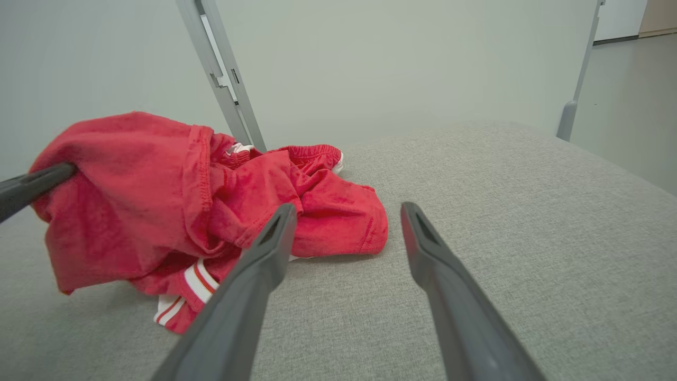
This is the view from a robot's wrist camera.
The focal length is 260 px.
Input: Between the point at (157, 288) and the point at (512, 197), which is at greater depth?
Output: the point at (512, 197)
Input: What distance is the point at (502, 145) from the camera at?
Output: 0.370 meters
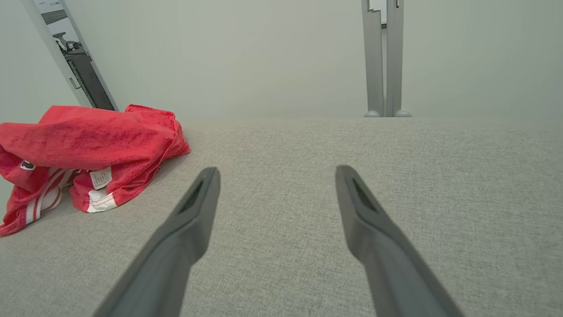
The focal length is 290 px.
Input: Between the point at (464, 234) and the point at (479, 302), which is at greater depth?
Output: the point at (464, 234)
Input: What distance is the point at (328, 302) from the camera at?
Output: 0.198 meters
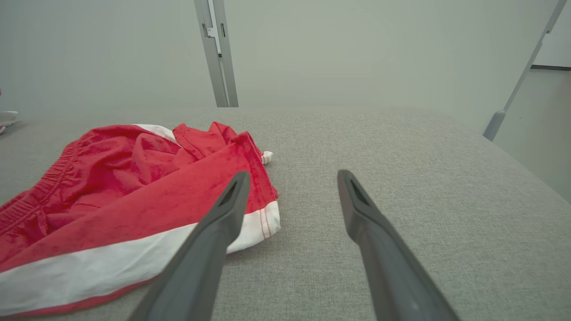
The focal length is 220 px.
Input: Between the point at (151, 155) and the point at (431, 230), which is at greater depth?
Output: the point at (151, 155)
Input: What distance is the point at (347, 179) from the camera at?
Output: 0.099 meters
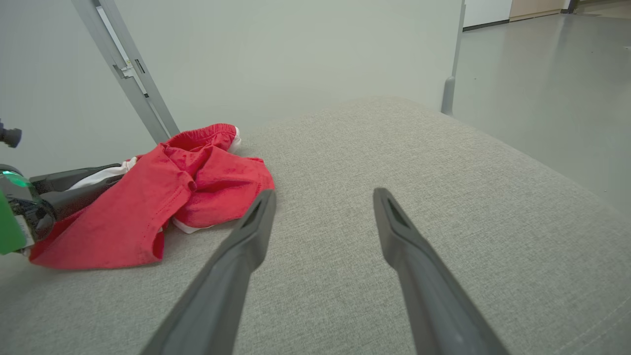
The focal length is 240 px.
Input: Between the point at (174, 177) and the point at (258, 258), which is at greater depth?
Output: the point at (174, 177)
Input: What distance is the point at (266, 94) from the camera at?
Output: 0.724 meters
